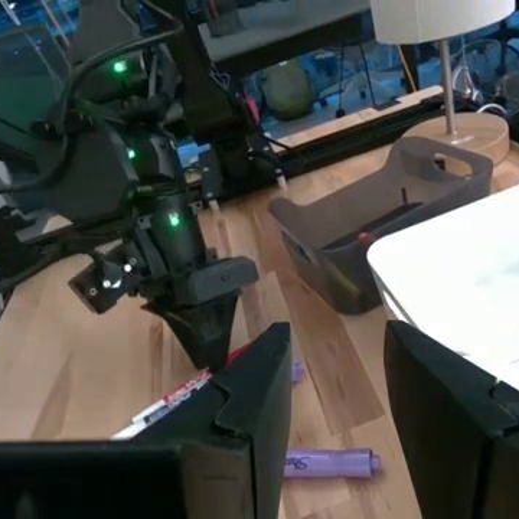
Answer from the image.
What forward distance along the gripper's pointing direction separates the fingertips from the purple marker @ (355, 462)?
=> About 14 cm.
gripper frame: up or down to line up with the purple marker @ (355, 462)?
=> Down.
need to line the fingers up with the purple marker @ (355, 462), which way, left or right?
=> Right.
